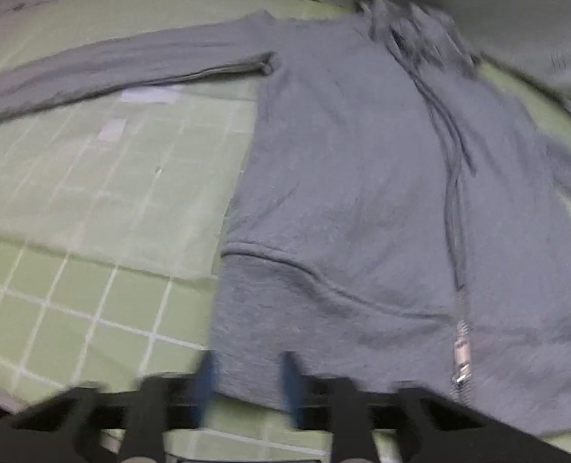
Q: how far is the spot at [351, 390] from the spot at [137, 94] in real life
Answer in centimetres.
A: I get 33 cm.
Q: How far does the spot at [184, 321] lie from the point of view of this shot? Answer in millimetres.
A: Close to 208 mm.
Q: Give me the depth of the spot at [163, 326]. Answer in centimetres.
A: Around 20 cm.
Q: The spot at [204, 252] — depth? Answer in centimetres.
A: Its depth is about 24 cm.
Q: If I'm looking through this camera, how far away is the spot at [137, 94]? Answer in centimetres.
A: Roughly 33 cm.
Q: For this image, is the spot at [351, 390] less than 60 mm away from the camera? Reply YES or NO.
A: NO
